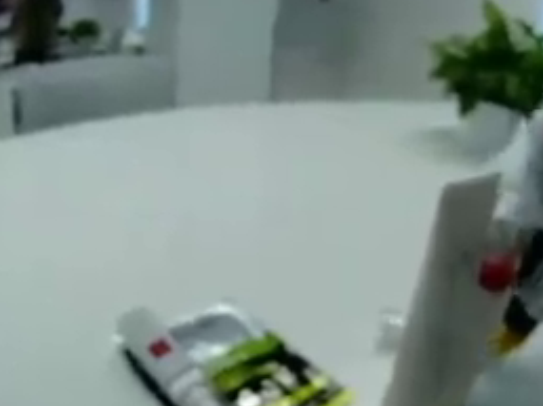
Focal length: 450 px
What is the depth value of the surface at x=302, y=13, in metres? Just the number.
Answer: 3.32
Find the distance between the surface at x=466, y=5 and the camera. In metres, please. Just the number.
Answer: 2.29
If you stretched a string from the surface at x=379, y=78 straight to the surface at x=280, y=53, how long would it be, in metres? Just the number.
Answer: 1.01
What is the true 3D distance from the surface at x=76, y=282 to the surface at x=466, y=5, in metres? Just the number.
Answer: 2.63
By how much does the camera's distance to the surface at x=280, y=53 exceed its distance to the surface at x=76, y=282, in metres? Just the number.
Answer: 3.16
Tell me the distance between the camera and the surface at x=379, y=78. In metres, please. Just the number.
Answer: 2.92
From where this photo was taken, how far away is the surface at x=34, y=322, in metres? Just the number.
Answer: 0.36
